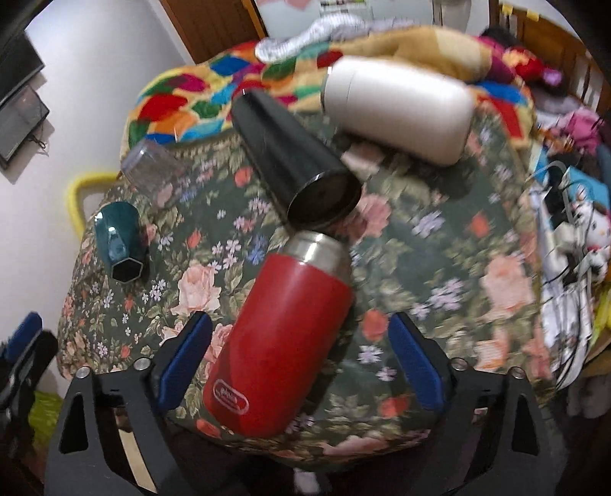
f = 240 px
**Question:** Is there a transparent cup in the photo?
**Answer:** Yes, a transparent cup is visible.

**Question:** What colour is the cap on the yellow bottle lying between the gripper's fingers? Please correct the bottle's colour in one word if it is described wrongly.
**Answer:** Red

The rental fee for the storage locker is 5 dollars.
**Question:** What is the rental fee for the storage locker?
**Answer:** The rental fee for the storage locker is 5 dollars.

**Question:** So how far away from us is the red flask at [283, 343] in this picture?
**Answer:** Approximately 4.3 inches

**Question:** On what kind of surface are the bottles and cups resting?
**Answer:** A dark floral-patterned fabric

